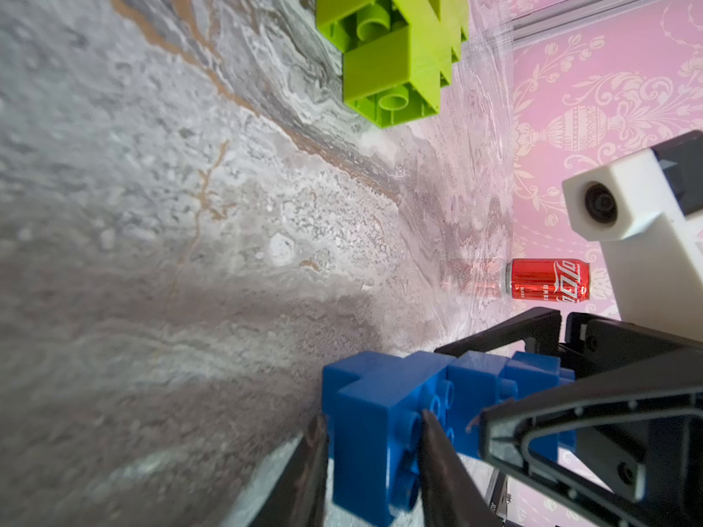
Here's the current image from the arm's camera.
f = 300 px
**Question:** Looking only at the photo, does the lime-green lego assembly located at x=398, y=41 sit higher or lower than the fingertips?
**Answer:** higher

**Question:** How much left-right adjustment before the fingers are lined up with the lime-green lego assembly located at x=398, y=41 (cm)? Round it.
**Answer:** right by 1 centimeter

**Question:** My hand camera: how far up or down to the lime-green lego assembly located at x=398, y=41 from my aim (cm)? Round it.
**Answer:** up by 11 centimeters

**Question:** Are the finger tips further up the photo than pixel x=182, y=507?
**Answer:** yes

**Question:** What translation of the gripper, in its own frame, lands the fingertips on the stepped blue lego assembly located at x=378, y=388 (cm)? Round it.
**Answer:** right by 0 centimeters, up by 1 centimeter, forward by 0 centimeters

